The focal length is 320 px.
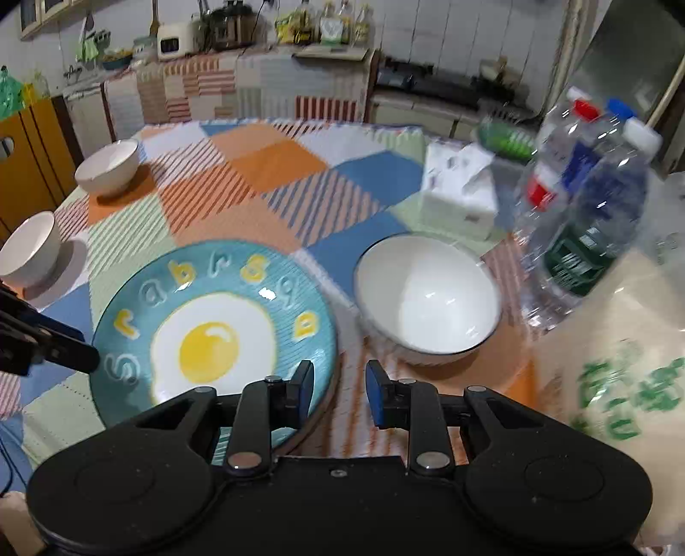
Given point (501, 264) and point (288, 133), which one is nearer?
point (501, 264)

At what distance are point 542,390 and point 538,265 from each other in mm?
123

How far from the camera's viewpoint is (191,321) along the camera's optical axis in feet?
0.828

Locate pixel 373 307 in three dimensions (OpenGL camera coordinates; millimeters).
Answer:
(30, -8, -267)

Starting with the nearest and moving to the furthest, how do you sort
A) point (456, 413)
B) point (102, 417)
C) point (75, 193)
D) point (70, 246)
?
point (456, 413)
point (102, 417)
point (70, 246)
point (75, 193)

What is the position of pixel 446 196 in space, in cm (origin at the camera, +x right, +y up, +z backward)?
(12.5, 11.6, -34.0)

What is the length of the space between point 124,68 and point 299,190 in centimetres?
175.9

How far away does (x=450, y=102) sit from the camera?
1.101 meters

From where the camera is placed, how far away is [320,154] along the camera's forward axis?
1.552 ft

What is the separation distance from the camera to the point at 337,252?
34.0cm

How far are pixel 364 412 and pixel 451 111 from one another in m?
1.283

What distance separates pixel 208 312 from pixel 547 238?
1.090 feet

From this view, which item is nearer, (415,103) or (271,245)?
(271,245)

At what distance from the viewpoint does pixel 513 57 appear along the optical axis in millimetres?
1095

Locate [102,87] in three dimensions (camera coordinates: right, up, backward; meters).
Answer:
(-1.206, 1.082, -1.025)

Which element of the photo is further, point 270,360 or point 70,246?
point 70,246

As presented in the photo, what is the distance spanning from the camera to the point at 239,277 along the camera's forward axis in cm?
27.4

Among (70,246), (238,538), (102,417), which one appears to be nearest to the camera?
(238,538)

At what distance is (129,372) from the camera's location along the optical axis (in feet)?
0.700

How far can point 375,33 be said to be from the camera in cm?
116.4

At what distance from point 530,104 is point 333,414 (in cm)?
164.7

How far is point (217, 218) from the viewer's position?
0.369 m

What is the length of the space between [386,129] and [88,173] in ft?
1.797
